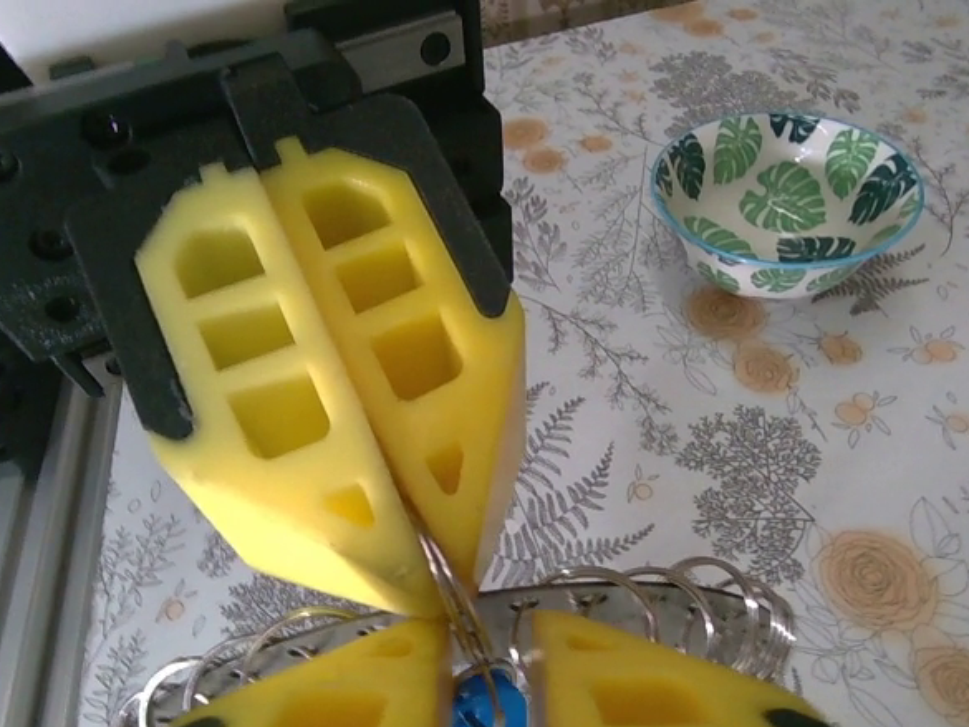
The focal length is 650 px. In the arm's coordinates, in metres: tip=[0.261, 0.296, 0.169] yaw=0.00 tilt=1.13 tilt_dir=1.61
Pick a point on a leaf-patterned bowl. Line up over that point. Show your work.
Leaf-patterned bowl: at (785, 186)
Where the gripper would land: (491, 643)
Error right in the picture ≈ 0.158 m
Error up in the picture ≈ 0.280 m
Picture right, in the arm's axes = (cos(yaw), sin(yaw)) = (cos(0.00), sin(0.00)) = (1.000, 0.000)
Picture up, in the arm's axes = (-sin(yaw), cos(yaw)) = (0.000, 1.000)
Move = error right * picture right + error up * picture up = 0.158 * (1.000, 0.000) + 0.280 * (0.000, 1.000) = (0.158, 0.280) m
Goal = tip + move = (0.261, 0.296) + (0.158, 0.280) = (0.419, 0.576) m
Distance to move = sqrt(0.158^2 + 0.280^2) = 0.322 m
Lined up already (within 0.02 m)? 0.322 >= 0.02, so no
